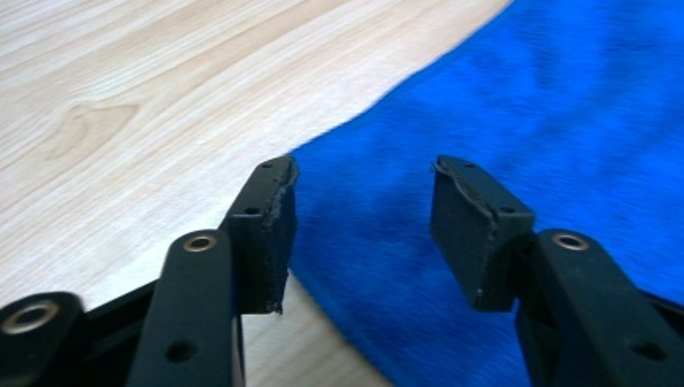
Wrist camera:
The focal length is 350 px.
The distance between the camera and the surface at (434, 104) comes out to 5 in.
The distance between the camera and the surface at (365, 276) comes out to 4 in.
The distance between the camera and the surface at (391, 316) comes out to 4 in.
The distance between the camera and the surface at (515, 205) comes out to 3 in.
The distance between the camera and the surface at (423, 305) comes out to 4 in.
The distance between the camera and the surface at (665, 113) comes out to 5 in.
